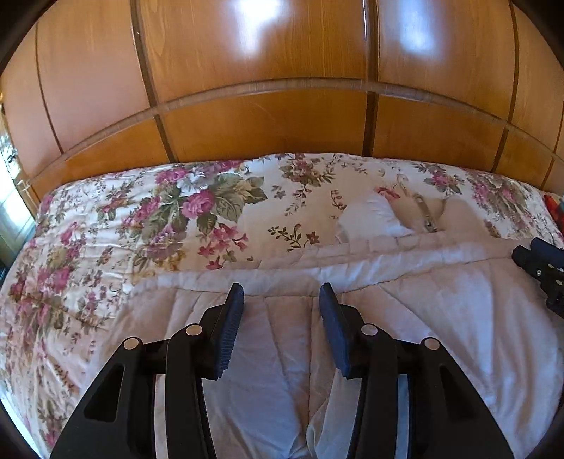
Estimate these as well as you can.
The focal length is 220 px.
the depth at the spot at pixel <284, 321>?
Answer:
0.117m.
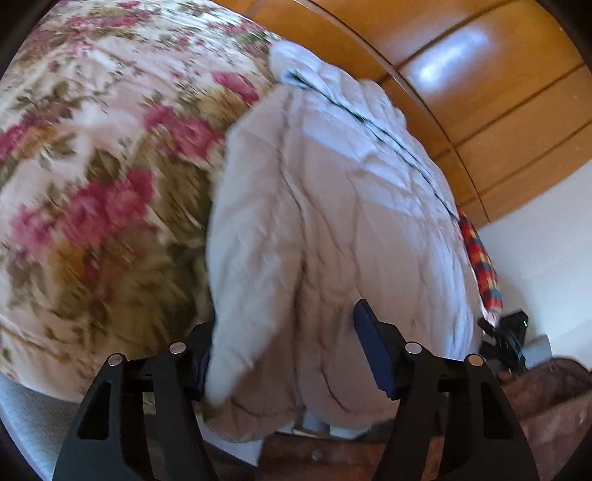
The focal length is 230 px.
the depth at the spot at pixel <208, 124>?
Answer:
0.144m.
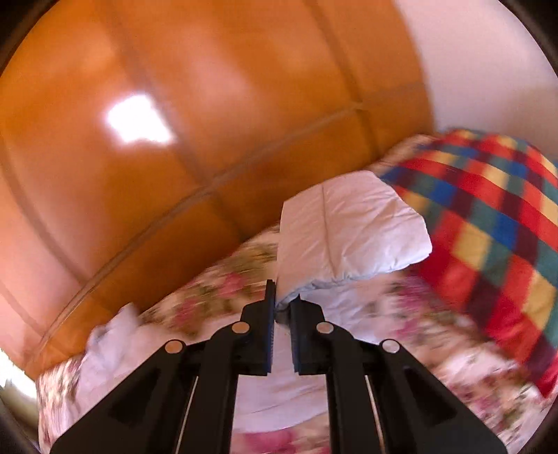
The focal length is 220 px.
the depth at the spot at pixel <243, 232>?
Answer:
0.470m.
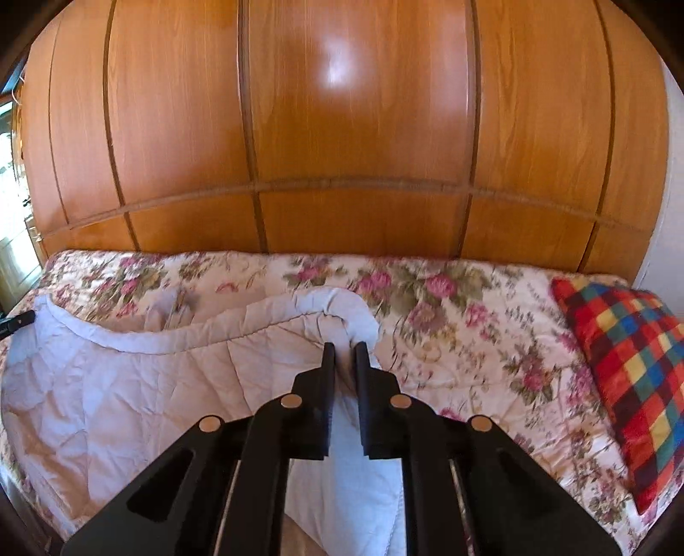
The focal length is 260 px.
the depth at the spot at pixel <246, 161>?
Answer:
0.420m.
